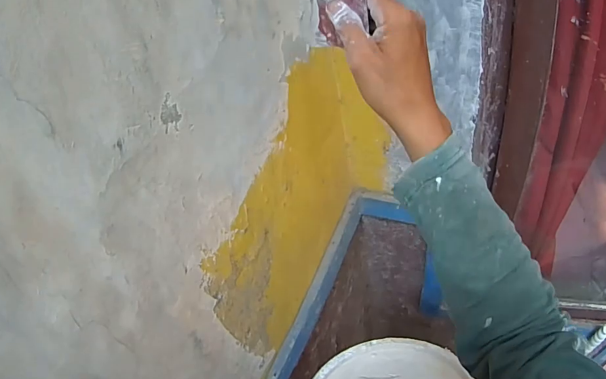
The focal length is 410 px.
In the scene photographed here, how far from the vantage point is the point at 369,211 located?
85.3 centimetres

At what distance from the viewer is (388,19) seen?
292mm

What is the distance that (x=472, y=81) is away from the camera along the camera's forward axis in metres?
0.544

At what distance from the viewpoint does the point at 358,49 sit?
0.997ft

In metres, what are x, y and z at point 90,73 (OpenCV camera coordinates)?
(-0.137, -0.071, 0.228)

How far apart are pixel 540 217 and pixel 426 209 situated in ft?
2.344

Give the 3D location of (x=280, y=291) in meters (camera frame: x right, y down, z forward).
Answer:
(-0.031, 0.150, 0.577)

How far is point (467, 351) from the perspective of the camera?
357 millimetres

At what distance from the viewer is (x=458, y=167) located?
322 mm

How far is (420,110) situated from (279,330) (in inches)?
16.74

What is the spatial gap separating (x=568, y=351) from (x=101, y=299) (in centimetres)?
37.0

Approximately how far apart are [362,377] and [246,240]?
1.151ft

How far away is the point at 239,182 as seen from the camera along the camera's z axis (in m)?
0.425

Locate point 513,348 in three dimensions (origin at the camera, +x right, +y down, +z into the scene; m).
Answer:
(0.181, 0.143, 0.297)

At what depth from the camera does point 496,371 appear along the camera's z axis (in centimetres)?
30.2

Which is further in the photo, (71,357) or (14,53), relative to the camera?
(71,357)

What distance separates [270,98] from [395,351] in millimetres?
479

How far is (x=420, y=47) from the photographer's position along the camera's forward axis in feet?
0.991

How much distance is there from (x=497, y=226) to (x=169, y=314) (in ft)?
0.986
